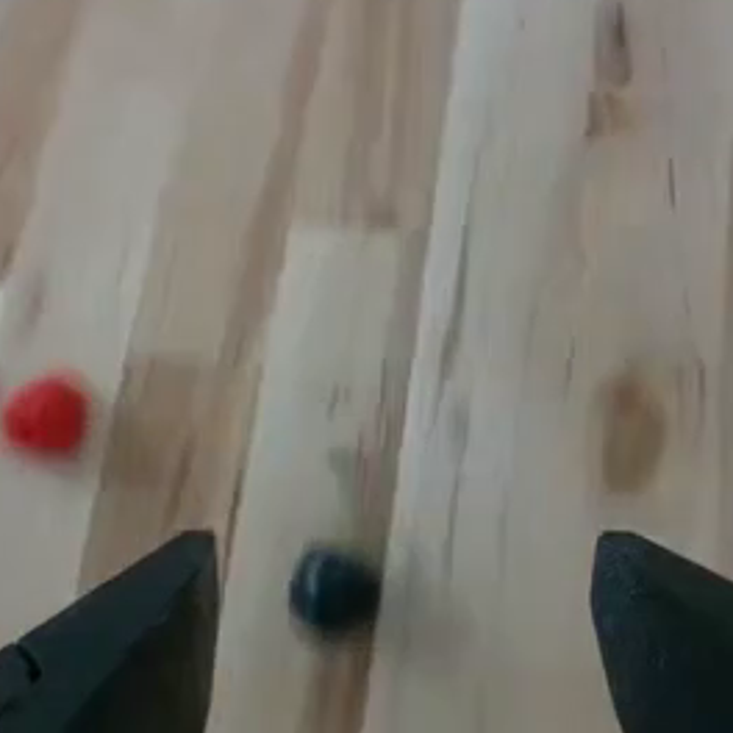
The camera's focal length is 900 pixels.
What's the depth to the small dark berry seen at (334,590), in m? 0.236 metres
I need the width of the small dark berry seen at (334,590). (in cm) 2.5 centimetres
